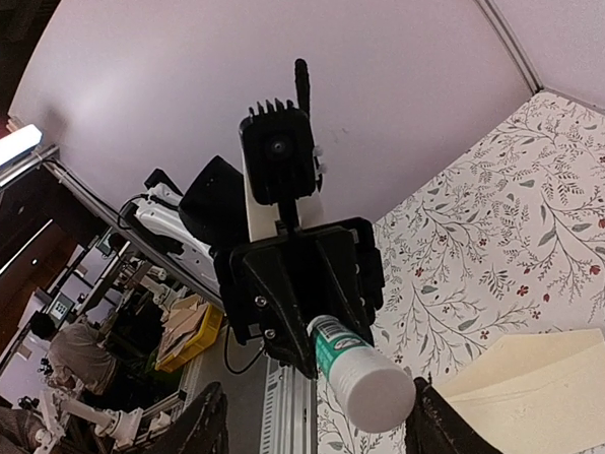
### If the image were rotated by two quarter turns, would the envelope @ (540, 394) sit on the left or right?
left

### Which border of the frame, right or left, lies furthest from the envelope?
left

